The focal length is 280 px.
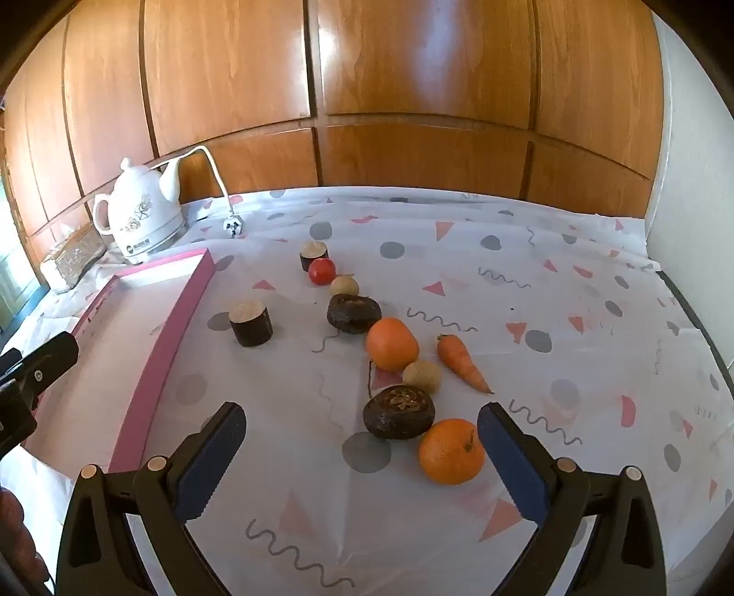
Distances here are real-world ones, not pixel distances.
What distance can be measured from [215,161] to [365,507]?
605 mm

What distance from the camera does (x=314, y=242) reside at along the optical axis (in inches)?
12.61

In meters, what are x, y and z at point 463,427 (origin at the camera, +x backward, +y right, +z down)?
(-0.139, 0.056, 0.059)

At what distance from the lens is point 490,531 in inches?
4.51

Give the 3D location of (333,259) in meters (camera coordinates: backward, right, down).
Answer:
(-0.337, -0.032, -0.072)

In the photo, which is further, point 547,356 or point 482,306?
point 482,306

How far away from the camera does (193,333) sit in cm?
24.2

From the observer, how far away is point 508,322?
24.7 centimetres

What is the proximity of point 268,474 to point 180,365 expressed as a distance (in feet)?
0.438

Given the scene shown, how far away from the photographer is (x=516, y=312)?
10.16 inches

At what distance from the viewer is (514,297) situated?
0.274 metres

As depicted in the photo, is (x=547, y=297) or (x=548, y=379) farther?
(x=547, y=297)

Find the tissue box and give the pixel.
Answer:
(73, 261)

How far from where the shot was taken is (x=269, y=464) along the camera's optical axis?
0.507 feet

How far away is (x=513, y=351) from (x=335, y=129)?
1.460 ft

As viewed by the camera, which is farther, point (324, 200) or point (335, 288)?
point (324, 200)

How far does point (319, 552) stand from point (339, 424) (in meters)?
0.087

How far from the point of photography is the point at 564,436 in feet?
0.503

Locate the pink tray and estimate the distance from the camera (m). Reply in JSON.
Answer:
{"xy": [182, 302], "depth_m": 0.242}
